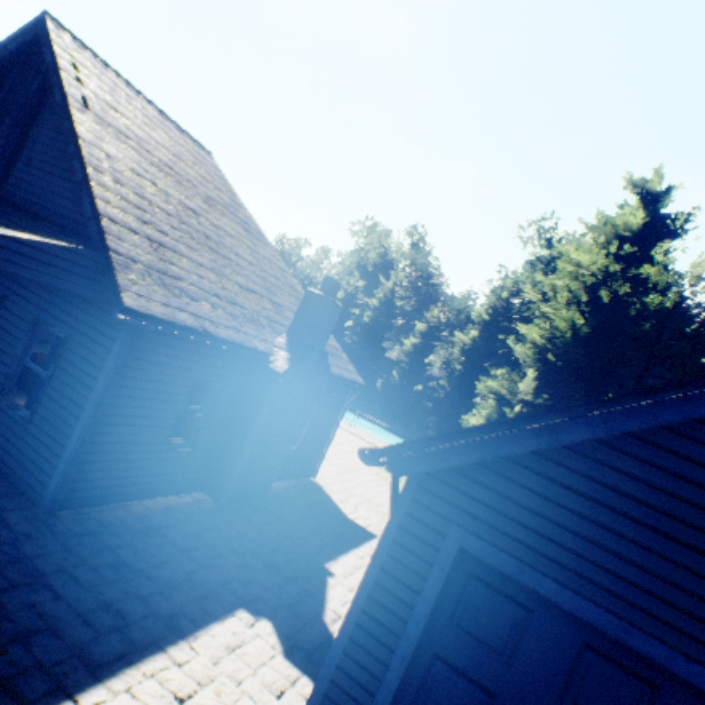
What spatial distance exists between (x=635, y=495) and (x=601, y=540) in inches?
21.1

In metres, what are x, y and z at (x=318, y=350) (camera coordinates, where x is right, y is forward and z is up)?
(-0.88, 12.43, 0.09)

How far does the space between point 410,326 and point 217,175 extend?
63.8 metres

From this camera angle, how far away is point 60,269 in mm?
6975

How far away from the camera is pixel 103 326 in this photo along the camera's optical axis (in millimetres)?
7917

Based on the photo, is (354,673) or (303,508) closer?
(354,673)

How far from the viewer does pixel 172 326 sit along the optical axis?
27.1ft

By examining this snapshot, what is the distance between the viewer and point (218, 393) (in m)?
10.5

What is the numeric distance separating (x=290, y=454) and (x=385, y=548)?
9.34 m

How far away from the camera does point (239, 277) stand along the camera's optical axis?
11.7 m

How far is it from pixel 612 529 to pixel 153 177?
972 centimetres

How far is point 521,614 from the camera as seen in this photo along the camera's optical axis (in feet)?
17.9

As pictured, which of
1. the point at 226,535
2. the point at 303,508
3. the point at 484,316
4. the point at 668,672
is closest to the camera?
the point at 668,672

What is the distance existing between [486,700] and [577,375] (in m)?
34.2

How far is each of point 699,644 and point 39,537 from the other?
7.77 m

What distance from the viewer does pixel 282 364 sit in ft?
36.5

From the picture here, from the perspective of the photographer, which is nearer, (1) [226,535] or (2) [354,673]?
(2) [354,673]

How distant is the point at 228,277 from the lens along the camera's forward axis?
11116 mm

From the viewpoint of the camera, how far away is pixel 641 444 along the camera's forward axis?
17.3 feet

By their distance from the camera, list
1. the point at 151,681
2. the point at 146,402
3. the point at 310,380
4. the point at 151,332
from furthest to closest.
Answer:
the point at 310,380, the point at 146,402, the point at 151,332, the point at 151,681

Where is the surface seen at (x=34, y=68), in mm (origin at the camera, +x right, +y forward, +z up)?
(-6346, 9350, 5674)

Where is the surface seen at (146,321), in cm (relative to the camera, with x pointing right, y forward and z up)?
(-323, 773, 50)

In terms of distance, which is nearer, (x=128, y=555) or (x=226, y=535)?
(x=128, y=555)
